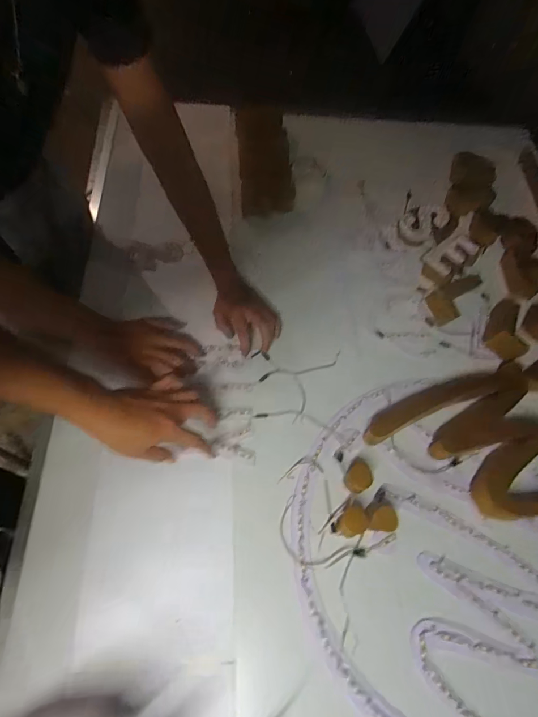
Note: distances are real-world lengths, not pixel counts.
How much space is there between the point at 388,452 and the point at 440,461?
81 millimetres

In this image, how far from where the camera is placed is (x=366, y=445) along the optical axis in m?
0.617

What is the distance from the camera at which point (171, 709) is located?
455mm

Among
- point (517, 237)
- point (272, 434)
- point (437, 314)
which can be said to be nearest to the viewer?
point (272, 434)

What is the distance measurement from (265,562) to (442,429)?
0.339 meters

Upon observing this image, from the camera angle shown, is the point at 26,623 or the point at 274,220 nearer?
the point at 26,623

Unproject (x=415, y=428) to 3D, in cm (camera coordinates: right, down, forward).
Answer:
(23.3, 11.1, 63.3)

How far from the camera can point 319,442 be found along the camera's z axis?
617 millimetres

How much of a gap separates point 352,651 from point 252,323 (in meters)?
0.469

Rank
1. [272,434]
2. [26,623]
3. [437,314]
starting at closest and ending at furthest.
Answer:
1. [26,623]
2. [272,434]
3. [437,314]

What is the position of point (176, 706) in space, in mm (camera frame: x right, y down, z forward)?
(-105, 397, 456)

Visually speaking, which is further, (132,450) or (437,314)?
(437,314)

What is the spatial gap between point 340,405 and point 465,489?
219 millimetres

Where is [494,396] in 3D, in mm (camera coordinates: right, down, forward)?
(373, 62, 662)

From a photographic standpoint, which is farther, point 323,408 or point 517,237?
point 517,237

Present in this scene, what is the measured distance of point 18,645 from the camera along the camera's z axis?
45.9 cm

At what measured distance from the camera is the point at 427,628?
0.513 m

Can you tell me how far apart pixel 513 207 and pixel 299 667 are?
3.427 ft

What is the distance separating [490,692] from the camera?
19.14 inches

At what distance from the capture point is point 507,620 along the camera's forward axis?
20.75 inches

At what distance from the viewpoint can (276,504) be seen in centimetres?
57.2

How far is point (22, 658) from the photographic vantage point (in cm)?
45.7

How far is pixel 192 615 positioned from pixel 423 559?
314 millimetres
